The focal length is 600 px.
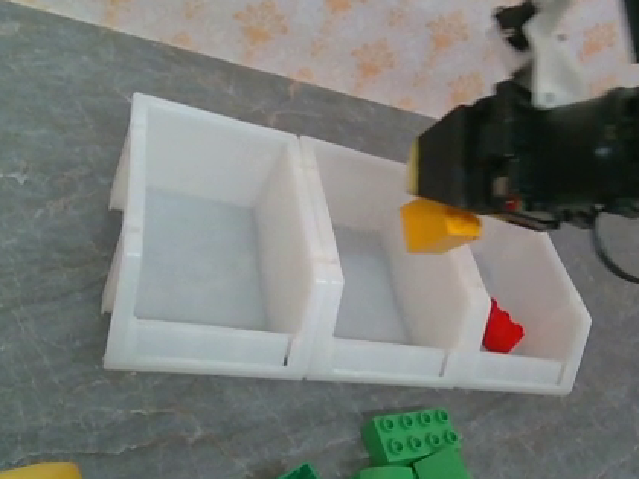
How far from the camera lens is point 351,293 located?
485 mm

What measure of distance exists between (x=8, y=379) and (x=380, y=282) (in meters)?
0.284

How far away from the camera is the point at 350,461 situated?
385mm

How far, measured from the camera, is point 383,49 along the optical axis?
2.322ft

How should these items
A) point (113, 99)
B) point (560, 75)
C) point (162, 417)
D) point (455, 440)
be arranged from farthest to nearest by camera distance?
point (113, 99)
point (455, 440)
point (162, 417)
point (560, 75)

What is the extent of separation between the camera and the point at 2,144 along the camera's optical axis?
443 millimetres

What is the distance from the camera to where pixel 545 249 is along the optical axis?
51.9cm

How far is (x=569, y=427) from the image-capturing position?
49.3cm

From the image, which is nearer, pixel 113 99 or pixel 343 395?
pixel 343 395

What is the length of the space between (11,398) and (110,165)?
7.94 inches

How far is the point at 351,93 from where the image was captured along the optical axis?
2.346 feet

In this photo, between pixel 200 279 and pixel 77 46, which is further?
pixel 77 46

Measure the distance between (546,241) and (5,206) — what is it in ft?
1.397

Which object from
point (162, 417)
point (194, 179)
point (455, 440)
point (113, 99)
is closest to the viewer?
point (162, 417)

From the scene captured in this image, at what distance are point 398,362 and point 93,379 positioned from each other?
19.2 cm

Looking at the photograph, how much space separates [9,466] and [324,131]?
0.428 metres

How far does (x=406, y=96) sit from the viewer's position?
2.478 feet

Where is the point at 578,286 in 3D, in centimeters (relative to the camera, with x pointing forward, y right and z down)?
(65.2, 29.2, 5.2)

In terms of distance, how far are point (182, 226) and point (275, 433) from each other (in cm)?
17.1

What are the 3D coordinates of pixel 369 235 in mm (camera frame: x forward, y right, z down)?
(543, 46, -3)

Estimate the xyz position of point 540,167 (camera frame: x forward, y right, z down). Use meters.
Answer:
(0.306, 0.116, -0.038)

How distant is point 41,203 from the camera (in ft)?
1.385

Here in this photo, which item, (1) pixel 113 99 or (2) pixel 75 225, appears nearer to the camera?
(2) pixel 75 225
